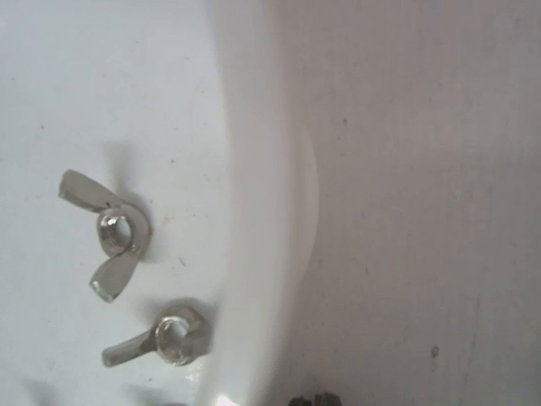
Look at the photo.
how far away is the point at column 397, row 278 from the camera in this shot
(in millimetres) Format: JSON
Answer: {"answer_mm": 85}
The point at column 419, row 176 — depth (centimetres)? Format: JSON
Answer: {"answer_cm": 8.4}
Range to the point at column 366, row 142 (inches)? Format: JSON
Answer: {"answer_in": 3.4}
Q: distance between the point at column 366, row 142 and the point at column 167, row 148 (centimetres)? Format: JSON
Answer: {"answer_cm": 5.5}
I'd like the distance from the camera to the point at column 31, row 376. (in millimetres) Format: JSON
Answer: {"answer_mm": 113}
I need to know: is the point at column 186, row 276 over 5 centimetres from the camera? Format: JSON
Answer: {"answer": true}
